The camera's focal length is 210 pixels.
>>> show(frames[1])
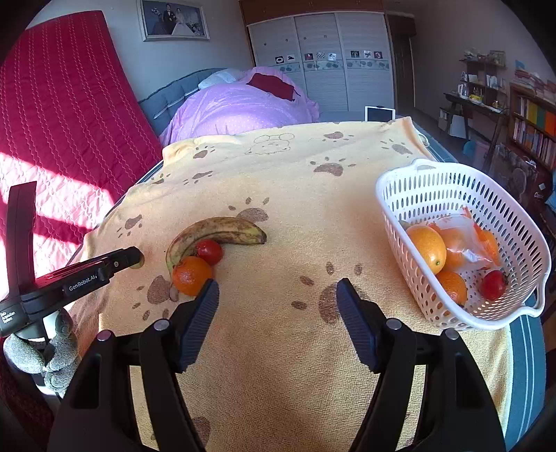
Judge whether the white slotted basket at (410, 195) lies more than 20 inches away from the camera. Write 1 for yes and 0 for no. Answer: 0
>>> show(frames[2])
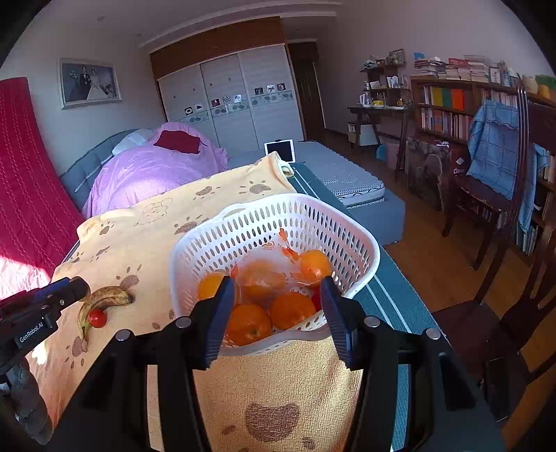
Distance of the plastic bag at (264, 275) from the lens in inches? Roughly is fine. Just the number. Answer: 8
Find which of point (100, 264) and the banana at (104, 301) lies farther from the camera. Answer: point (100, 264)
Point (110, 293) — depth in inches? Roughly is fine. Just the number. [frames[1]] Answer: 8
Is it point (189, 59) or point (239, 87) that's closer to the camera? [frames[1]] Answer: point (239, 87)
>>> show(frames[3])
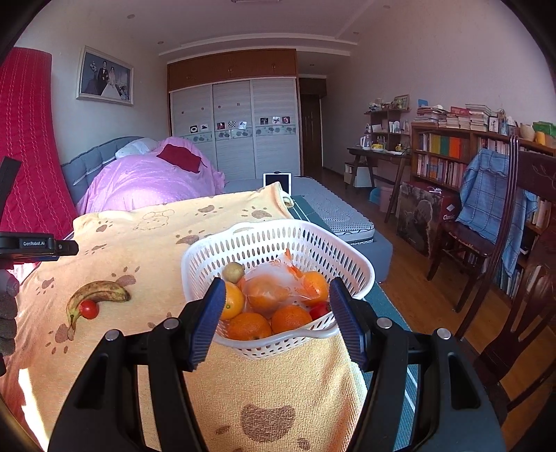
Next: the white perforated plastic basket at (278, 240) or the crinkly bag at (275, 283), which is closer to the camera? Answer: crinkly bag
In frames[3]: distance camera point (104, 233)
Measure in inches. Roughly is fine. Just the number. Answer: 17
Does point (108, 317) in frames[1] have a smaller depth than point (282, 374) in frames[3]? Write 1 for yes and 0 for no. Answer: 0
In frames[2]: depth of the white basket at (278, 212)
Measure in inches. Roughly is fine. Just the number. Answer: 10
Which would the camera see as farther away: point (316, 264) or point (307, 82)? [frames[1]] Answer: point (307, 82)
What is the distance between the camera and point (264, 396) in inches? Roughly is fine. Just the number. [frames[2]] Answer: 5
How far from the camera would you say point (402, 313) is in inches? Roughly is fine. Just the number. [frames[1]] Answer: 6
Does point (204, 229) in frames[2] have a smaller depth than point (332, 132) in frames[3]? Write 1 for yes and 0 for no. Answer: 1
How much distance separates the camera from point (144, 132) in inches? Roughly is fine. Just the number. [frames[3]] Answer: 95
